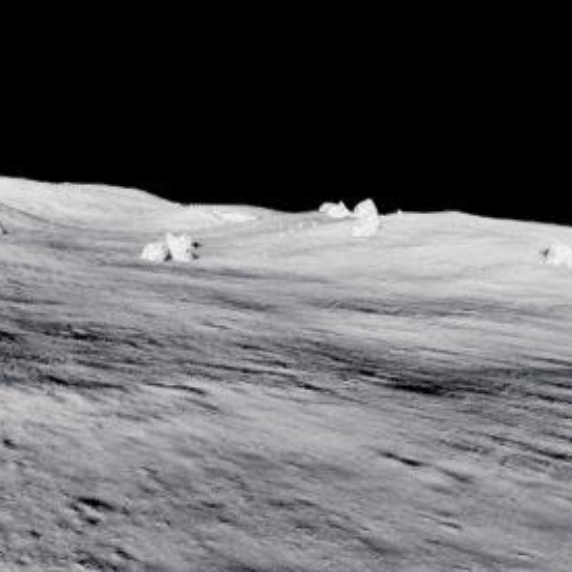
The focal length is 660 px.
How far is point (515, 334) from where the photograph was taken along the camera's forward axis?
44.8 meters

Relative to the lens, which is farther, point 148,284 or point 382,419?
point 148,284

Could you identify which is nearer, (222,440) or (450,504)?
(450,504)

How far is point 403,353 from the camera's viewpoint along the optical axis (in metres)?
34.1

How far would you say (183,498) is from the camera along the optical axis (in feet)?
40.1

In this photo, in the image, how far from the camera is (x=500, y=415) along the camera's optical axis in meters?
22.8

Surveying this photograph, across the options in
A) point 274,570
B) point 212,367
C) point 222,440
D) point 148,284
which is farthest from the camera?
point 148,284

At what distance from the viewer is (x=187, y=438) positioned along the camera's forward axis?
16004mm

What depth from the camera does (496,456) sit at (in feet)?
58.6

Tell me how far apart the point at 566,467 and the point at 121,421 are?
37.9 ft

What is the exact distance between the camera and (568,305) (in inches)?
2400

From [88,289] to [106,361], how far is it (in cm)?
2496

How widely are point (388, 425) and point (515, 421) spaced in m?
4.97

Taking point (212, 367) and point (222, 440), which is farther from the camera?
point (212, 367)

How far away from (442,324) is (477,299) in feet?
54.5

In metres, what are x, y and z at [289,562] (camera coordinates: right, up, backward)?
(0.05, -4.48, -10.23)

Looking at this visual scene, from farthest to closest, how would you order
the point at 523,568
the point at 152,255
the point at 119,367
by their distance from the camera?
the point at 152,255 → the point at 119,367 → the point at 523,568

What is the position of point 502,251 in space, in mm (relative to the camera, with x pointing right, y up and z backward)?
(24019, 3010, -82012)

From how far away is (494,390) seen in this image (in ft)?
88.9

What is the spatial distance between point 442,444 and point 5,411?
11802mm

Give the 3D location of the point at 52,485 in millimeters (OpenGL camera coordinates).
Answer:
(-4508, -3874, -11905)

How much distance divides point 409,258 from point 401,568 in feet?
234

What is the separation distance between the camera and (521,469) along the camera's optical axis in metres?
17.0
